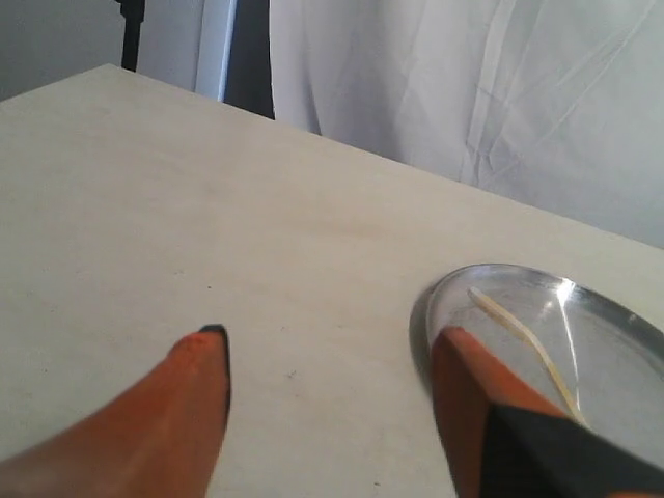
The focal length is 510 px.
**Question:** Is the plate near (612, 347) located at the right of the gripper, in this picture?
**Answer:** Yep.

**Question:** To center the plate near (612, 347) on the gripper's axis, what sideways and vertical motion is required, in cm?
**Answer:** Right 24.4 centimetres, then down 18.5 centimetres.

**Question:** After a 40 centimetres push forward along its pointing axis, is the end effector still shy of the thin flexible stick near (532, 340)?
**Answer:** Nope.

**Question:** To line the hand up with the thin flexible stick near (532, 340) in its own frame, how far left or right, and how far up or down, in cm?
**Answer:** Right 16.7 centimetres, then down 16.9 centimetres.

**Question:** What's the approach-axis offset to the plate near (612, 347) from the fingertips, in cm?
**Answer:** 28.3 centimetres.

